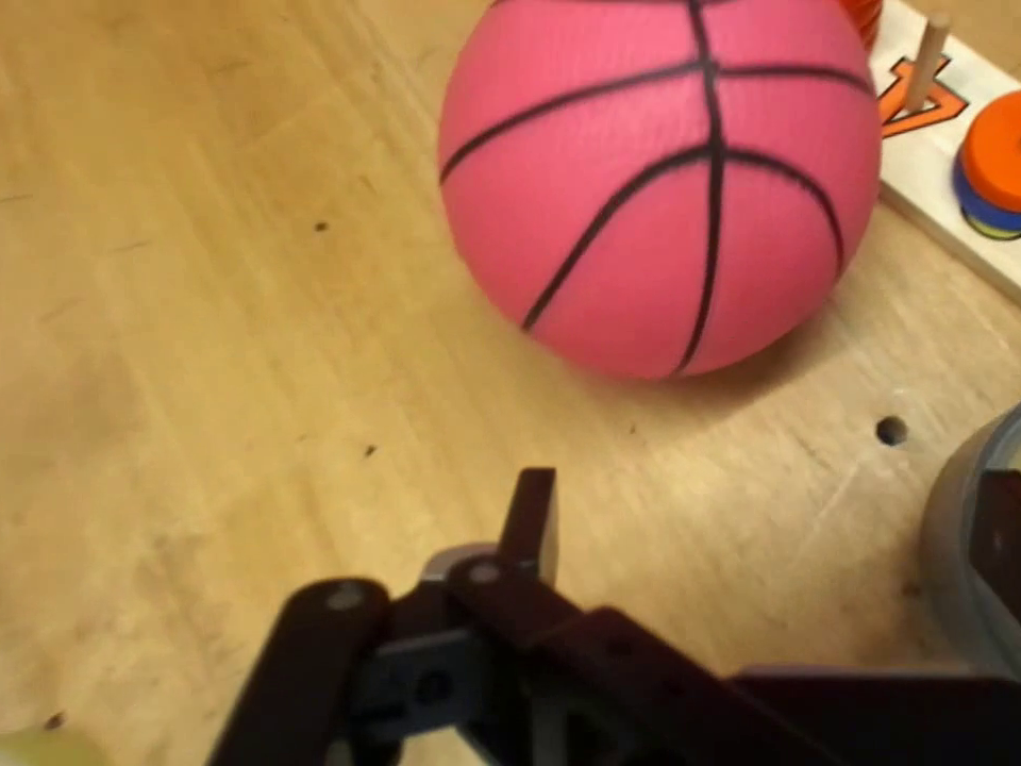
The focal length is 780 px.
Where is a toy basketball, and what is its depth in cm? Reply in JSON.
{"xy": [663, 134], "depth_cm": 16.4}
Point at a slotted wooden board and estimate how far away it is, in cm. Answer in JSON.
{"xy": [1017, 264], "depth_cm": 24.1}
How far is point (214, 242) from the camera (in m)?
0.31
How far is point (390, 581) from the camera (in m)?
0.27
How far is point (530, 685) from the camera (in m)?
0.10
